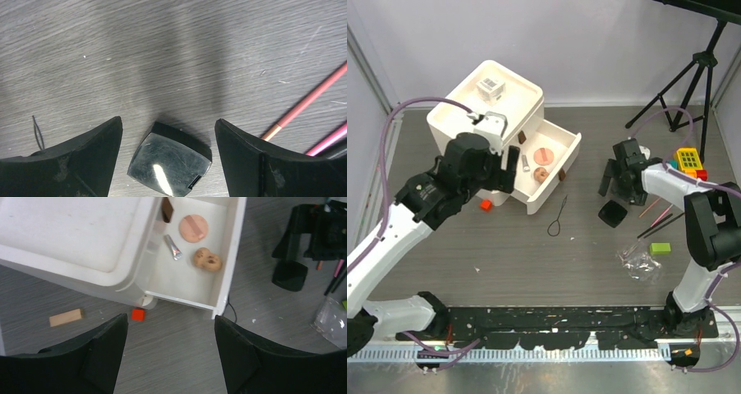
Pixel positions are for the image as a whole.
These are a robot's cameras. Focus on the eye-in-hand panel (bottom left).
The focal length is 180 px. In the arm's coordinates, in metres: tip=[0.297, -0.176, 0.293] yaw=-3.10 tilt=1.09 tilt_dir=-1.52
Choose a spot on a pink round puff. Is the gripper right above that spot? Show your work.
Pink round puff: at (193, 228)
Spot straight below the gripper: (172, 329)
Gap right in the image ≈ 0.041 m
Gap up in the image ≈ 0.195 m
Image right, in the arm's axes = (cos(yaw), sin(yaw)) = (cos(-3.10), sin(-3.10)) = (-0.999, -0.042)
Image up, in the arm's axes = (-sin(yaw), cos(yaw)) = (0.042, -0.999)
Move = gap right · image right + gap up · image up = 0.041 · (-0.999, -0.042) + 0.195 · (0.042, -0.999) = (-0.033, -0.197) m
Goal = tip + move = (0.297, -0.176) + (-0.033, -0.197) = (0.264, -0.373) m
Length of the move = √((-0.033)² + (-0.197)²) = 0.200 m
Lined up (within 0.02 m)? 0.200 ≥ 0.02, so no
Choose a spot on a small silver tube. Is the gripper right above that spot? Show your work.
Small silver tube: at (173, 247)
Spot straight below the gripper: (172, 329)
Gap right in the image ≈ 0.002 m
Gap up in the image ≈ 0.158 m
Image right, in the arm's axes = (cos(yaw), sin(yaw)) = (cos(-3.10), sin(-3.10)) = (-0.999, -0.042)
Image up, in the arm's axes = (-sin(yaw), cos(yaw)) = (0.042, -0.999)
Move = gap right · image right + gap up · image up = 0.002 · (-0.999, -0.042) + 0.158 · (0.042, -0.999) = (0.005, -0.158) m
Goal = tip + move = (0.297, -0.176) + (0.005, -0.158) = (0.302, -0.334) m
Length of the move = √(0.005² + (-0.158)²) = 0.158 m
Lined up (within 0.02 m)? 0.158 ≥ 0.02, so no
